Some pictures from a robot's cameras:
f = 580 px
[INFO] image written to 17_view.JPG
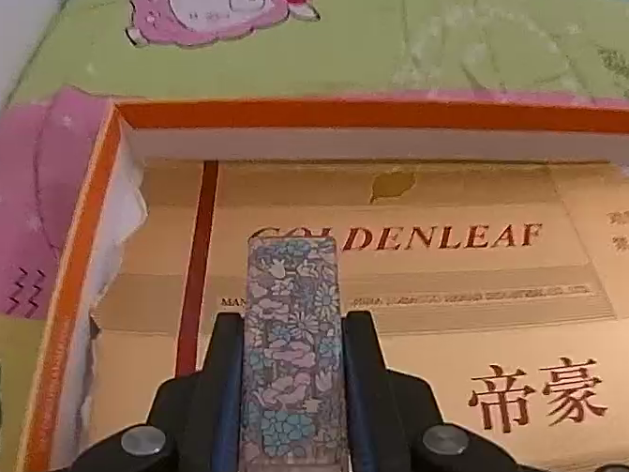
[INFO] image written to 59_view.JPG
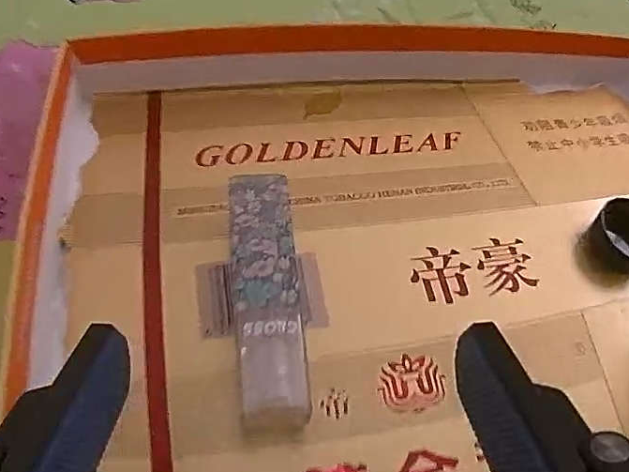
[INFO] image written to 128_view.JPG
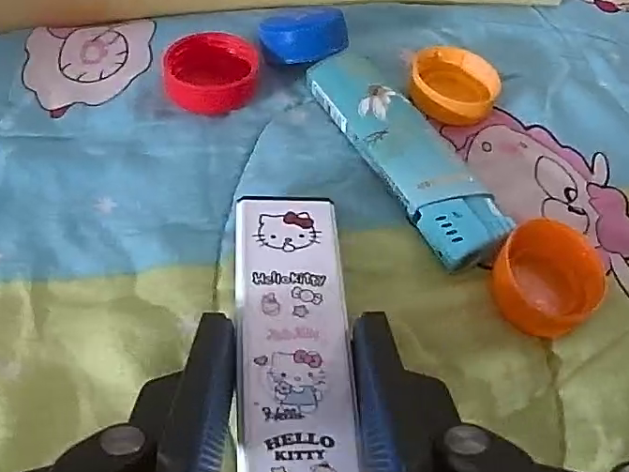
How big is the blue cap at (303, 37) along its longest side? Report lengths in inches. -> 1.2 inches
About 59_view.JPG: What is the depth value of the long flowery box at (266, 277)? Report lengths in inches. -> 6.7 inches
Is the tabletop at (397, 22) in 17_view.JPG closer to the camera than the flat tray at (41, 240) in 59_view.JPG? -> no
